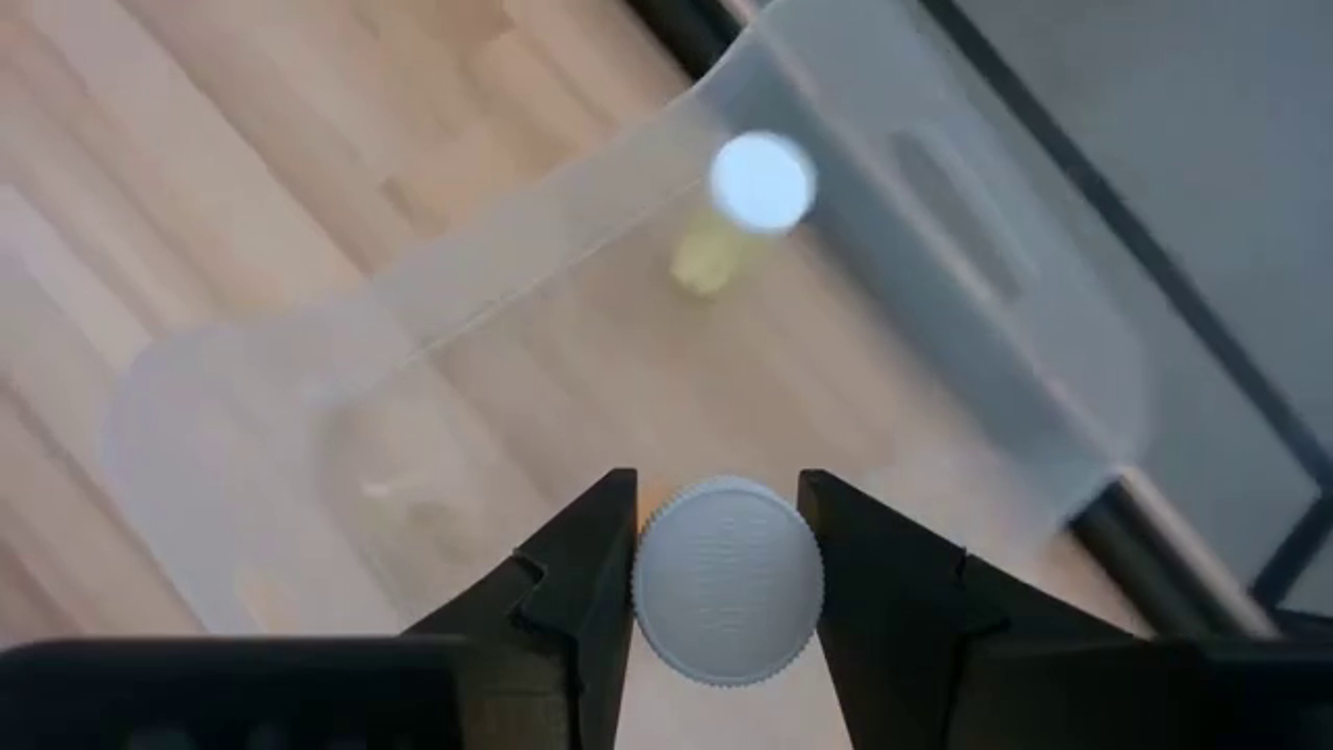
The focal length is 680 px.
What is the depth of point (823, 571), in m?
0.092
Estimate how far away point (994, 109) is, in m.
1.241
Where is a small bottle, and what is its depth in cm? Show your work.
Location: (761, 173)
Edges: (709, 185), (769, 245)
Size in the image = √((769 − 709)² + (245 − 185)²) = 85 px
Physical size ≈ 2.2 cm
Depth = focal length × physical size ÷ size in the image = 680 × 2.2 ÷ 85 = 17.6 cm
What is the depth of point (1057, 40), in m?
1.304
